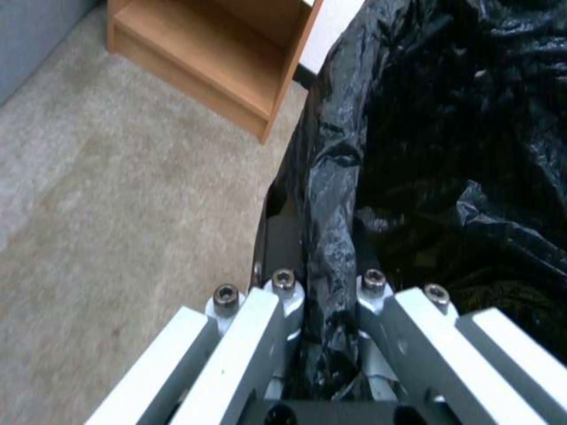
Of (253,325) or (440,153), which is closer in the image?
(253,325)

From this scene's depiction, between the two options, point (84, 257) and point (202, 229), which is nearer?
point (84, 257)

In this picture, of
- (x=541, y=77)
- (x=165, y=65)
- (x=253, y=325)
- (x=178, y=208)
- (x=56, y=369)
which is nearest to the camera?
(x=253, y=325)

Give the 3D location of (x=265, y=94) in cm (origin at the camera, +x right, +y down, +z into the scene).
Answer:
(-4.3, -21.9, 71.9)

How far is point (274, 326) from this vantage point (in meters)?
0.081

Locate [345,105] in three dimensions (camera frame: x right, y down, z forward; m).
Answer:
(0.024, -0.030, 0.109)

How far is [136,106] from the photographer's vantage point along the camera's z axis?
604mm

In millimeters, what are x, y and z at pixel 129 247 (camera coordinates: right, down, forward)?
(-245, 43, 460)

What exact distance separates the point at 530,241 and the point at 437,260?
60 millimetres

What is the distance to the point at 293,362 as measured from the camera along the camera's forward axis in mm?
94

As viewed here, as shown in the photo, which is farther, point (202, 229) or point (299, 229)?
point (202, 229)

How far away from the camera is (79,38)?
0.611 meters

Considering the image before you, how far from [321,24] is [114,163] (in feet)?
2.155

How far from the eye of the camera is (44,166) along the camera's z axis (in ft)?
1.499

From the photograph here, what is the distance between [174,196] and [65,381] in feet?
0.882

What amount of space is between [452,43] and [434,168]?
0.067 m

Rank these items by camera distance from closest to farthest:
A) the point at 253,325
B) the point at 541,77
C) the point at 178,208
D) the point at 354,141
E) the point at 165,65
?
the point at 253,325 → the point at 354,141 → the point at 541,77 → the point at 178,208 → the point at 165,65

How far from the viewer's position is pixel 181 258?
492 mm

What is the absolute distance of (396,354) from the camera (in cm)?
8.0

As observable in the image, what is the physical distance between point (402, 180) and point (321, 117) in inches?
5.16

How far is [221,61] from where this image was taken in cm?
70.2

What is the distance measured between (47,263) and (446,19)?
500 mm

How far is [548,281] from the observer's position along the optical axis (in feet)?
0.654
